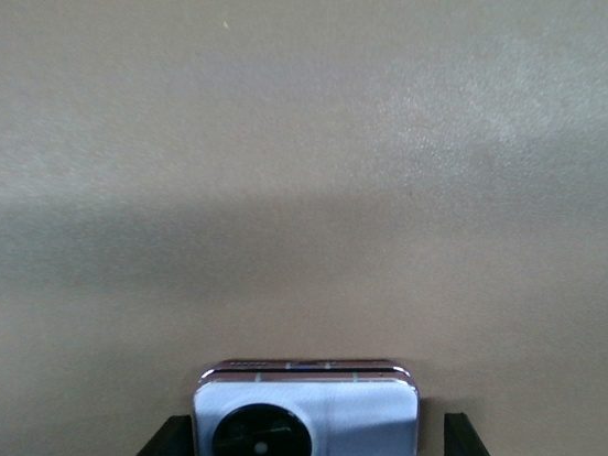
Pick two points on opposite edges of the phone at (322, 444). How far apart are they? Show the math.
Physical span ~ 7.1 cm
Edge pixels: (196, 444), (415, 444)
Span in the image = 415 - 196 = 219 px
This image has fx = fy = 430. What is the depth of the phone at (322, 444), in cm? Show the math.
Distance = focal length * physical span / span in the image = 430 * 7.1 / 219 = 13.9 cm
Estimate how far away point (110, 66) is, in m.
0.13
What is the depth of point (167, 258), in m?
0.14
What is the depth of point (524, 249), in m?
0.15
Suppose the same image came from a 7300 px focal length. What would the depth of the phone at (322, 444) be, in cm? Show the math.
Distance = focal length * physical span / span in the image = 7300 * 7.1 / 219 = 236.7 cm
